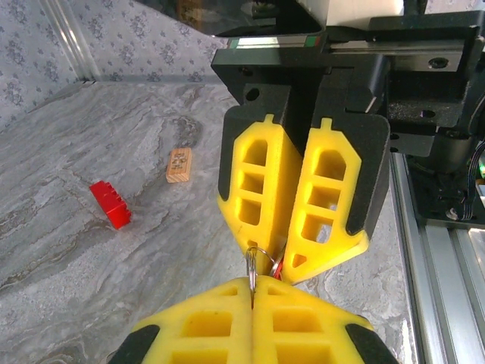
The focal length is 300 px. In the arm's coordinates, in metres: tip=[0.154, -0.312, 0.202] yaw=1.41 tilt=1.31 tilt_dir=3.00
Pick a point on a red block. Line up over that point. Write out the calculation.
Red block: pixel (110, 201)
Going straight down, the gripper lands: below the picture
Gap right in the picture ≈ -0.184 m
Gap up in the picture ≈ 0.207 m
Picture right, in the arm's axes = (cos(yaw), sin(yaw)) = (cos(1.41), sin(1.41)) = (0.160, 0.987)
Picture up, in the arm's axes = (-sin(yaw), cos(yaw)) = (-0.987, 0.160)
Move = gap right · picture right + gap up · picture up = -0.184 · (0.160, 0.987) + 0.207 · (-0.987, 0.160) = (-0.234, -0.148) m
New position = tip + move = (0.154, -0.312) + (-0.234, -0.148) = (-0.080, -0.460) m
Length of the move = √((-0.234)² + (-0.148)²) = 0.277 m
Lined up already (within 0.02 m)? 0.277 ≥ 0.02, so no
